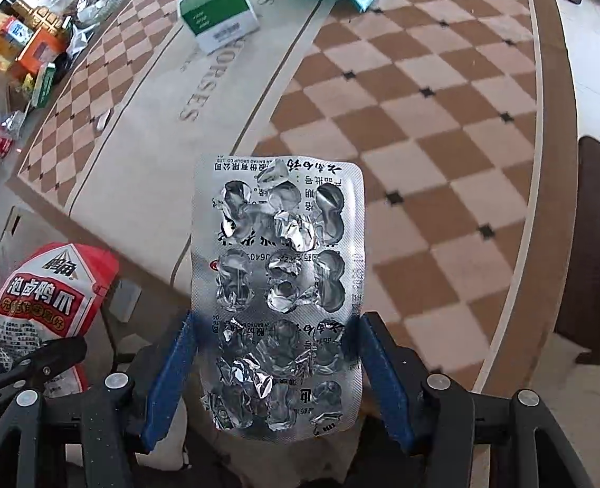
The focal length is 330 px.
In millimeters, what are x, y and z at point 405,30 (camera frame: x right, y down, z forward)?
(126, -243, 301)

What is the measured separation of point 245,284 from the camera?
0.358ft

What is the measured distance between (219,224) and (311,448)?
99.8cm

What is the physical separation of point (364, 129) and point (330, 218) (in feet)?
0.670

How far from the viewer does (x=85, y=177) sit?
1.260ft

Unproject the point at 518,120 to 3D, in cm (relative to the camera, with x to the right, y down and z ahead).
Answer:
(21.2, -11.5, 24.3)

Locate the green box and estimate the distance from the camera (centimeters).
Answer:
[219, 13], 32.0 centimeters

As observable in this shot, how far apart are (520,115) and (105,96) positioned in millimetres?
577

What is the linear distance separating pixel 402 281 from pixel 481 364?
0.309ft

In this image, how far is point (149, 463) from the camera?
64.0 centimetres

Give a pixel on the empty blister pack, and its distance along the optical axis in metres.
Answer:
[279, 292], 0.108 metres

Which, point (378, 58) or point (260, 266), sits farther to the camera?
point (378, 58)

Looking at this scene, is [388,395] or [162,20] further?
[162,20]

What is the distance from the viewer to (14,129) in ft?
1.659

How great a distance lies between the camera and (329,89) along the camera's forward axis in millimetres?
306

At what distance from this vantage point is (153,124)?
36.5cm

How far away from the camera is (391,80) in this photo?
0.290 meters

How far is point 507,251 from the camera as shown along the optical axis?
0.225m

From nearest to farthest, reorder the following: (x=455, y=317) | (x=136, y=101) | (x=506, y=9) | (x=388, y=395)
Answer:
1. (x=388, y=395)
2. (x=455, y=317)
3. (x=506, y=9)
4. (x=136, y=101)
